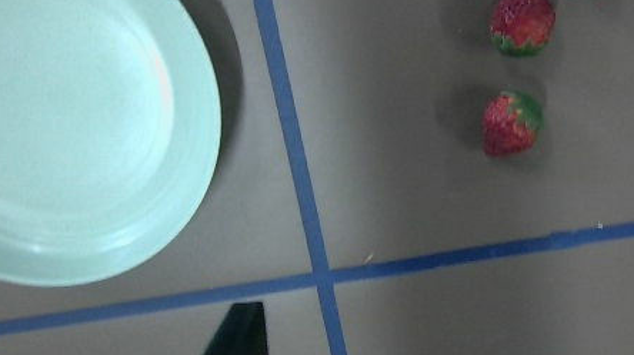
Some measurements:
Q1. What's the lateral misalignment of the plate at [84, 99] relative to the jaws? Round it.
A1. Left by 19 cm

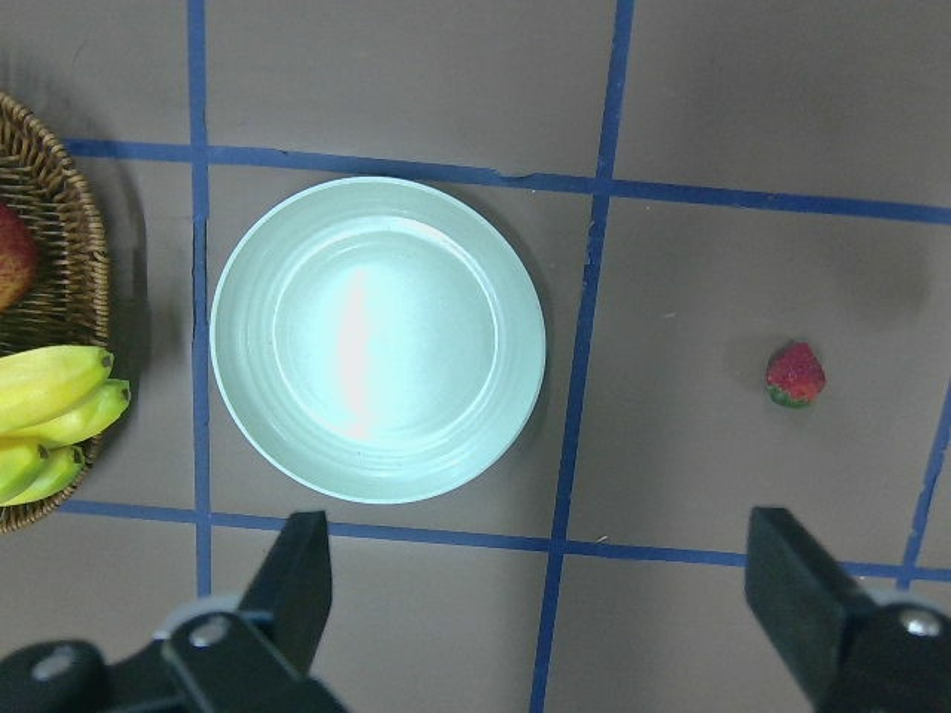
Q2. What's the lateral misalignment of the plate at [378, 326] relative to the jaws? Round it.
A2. Left by 8 cm

